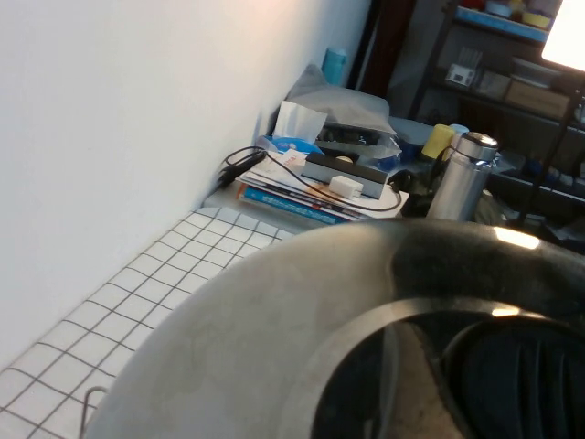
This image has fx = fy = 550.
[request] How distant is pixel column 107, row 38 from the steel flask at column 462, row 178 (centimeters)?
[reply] 106.3 cm
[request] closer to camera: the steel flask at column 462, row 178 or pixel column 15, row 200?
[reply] pixel column 15, row 200
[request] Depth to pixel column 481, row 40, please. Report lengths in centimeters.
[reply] 463.6 cm
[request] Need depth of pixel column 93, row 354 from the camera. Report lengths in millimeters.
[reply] 694 mm
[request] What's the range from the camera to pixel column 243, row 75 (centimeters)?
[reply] 125.3 cm
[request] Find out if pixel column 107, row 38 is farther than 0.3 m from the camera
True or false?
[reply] true
